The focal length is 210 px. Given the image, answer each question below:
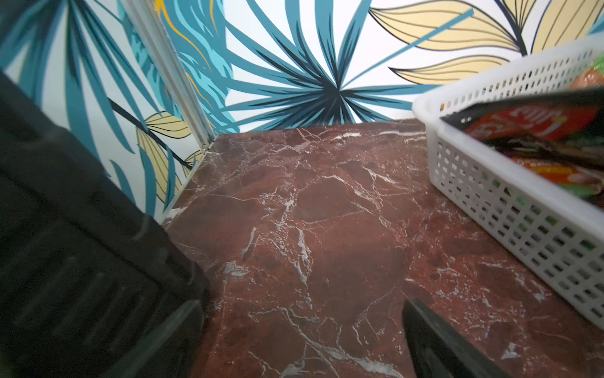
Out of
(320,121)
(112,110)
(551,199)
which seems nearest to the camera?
(551,199)

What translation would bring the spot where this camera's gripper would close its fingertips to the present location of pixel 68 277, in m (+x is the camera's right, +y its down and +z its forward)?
(-0.114, -0.010, 0.007)

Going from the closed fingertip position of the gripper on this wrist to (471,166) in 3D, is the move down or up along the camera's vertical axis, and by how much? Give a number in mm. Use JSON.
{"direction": "up", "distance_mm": 70}

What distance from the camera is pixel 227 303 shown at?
22.6 centimetres

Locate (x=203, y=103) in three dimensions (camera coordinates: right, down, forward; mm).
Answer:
(-217, -174, 467)

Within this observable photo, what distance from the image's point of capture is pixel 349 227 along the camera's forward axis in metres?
0.264

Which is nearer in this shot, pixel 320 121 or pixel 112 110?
pixel 112 110

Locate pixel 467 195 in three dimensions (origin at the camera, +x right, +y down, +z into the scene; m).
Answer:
(0.180, 0.007, 0.229)

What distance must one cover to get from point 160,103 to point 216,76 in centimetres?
11.7

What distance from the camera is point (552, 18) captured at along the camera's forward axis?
32.0cm

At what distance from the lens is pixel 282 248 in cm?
26.0

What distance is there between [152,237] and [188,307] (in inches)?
3.39

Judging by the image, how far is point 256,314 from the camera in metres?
0.214

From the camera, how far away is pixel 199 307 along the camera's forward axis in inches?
3.73

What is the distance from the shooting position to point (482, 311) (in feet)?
0.607

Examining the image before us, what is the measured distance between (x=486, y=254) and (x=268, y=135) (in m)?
0.381

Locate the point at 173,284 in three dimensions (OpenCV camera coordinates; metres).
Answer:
(-0.099, 0.070, 0.163)

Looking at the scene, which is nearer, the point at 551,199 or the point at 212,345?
the point at 551,199

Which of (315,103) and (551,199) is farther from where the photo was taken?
(315,103)

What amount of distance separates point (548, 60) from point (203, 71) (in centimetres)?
53.6

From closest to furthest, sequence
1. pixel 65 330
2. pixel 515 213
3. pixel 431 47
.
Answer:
pixel 65 330 < pixel 515 213 < pixel 431 47

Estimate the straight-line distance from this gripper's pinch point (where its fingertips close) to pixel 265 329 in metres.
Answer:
0.137

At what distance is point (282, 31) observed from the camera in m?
0.362

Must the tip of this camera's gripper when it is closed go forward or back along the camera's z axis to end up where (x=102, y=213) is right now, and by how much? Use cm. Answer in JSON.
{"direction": "forward", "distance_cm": 2.2}

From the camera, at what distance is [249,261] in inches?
10.05

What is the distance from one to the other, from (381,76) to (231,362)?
45.1cm

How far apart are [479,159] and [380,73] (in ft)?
0.922
